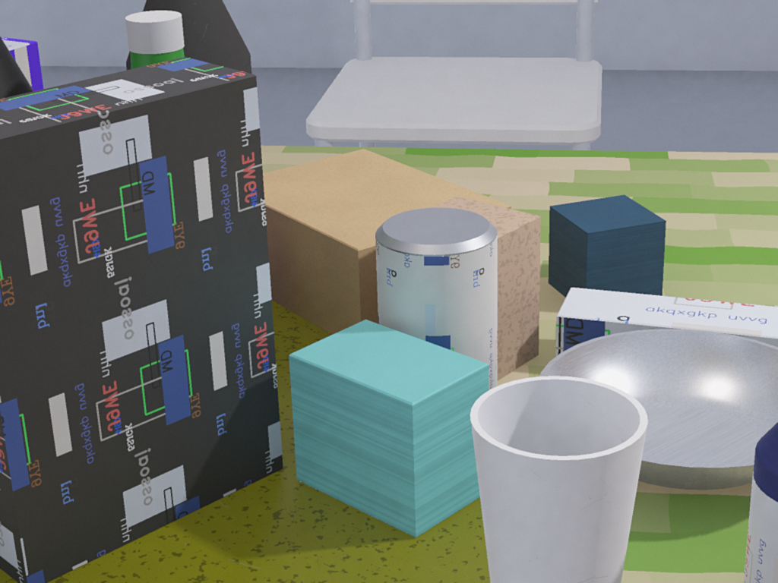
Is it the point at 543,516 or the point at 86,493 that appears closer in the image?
the point at 543,516

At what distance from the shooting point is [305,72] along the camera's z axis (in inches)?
165.78

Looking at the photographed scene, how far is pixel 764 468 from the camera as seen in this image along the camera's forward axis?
1.921 feet

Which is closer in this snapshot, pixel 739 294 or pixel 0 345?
pixel 0 345

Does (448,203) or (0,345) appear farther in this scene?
(448,203)

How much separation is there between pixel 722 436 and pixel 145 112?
0.36 metres

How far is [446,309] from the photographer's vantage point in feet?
2.41

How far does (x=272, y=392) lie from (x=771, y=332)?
298 millimetres

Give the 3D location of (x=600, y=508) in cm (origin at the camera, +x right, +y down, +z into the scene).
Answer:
(8.5, 8.7, 55.7)

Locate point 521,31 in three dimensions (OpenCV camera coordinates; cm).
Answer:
(39.5, -77.5, 412.4)

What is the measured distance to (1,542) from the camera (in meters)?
0.66

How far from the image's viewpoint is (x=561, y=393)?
608 millimetres

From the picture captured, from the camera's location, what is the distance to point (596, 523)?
56.0cm

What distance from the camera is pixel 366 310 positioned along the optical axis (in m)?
0.88

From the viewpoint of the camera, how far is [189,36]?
0.81 m

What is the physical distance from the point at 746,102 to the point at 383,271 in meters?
3.21

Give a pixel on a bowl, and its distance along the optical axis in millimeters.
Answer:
(687, 399), 803 millimeters

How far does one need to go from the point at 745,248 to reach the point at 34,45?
53.2 centimetres
